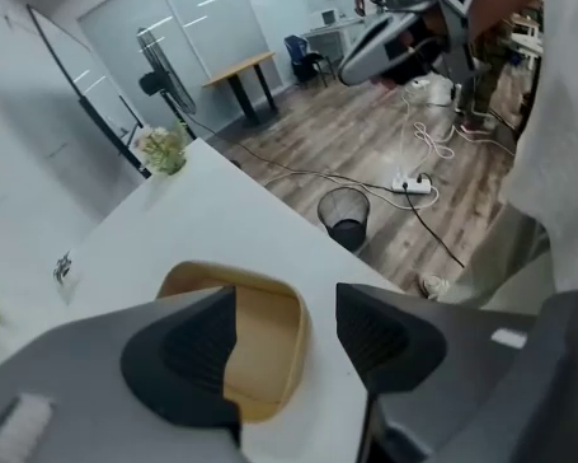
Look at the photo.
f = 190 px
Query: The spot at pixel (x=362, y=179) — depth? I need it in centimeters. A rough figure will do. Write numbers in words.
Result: One hundred twenty centimetres.
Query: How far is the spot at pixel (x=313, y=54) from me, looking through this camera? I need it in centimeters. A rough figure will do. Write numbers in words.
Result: One hundred ninety-four centimetres.
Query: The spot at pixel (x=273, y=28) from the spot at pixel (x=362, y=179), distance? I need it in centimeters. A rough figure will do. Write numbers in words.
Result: Three hundred centimetres.
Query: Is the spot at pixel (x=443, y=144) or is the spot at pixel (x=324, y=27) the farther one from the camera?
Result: The spot at pixel (x=324, y=27).
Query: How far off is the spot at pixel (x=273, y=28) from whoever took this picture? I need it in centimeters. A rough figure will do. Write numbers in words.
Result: One hundred ninety-seven centimetres.
